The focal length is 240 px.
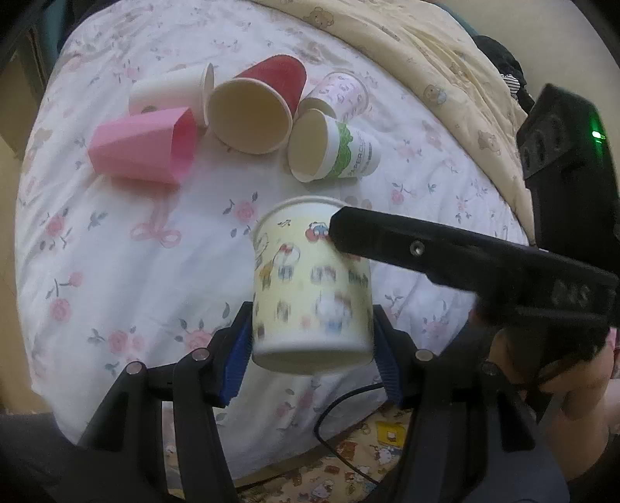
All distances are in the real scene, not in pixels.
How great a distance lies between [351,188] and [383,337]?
0.205m

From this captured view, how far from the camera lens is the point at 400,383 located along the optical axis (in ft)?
0.215

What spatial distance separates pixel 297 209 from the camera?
0.111m

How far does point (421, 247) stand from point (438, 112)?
0.461 m

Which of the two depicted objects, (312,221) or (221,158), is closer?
(312,221)

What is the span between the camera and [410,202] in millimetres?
295

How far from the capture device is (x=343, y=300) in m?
0.091

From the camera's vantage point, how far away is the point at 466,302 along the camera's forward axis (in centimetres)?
26.7

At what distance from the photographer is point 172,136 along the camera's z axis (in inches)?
5.46

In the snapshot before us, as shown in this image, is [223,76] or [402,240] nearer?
[402,240]

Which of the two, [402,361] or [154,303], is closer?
[402,361]

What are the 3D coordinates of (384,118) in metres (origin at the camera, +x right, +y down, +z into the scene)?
(0.117, -0.208, 0.327)

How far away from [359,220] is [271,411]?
0.539 ft

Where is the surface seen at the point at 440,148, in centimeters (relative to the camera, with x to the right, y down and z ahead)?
(23.1, -17.9, 35.5)

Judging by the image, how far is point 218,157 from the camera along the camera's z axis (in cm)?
21.6

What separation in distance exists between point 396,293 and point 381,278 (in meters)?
0.023

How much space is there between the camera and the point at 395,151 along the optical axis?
12.43 inches

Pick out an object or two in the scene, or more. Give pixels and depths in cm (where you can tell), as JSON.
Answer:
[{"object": "beige blanket", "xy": [446, 58]}, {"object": "yellow cartoon-print paper cup", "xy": [310, 286], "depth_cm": 9.0}, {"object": "floral bedsheet", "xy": [116, 271], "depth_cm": 14.4}]
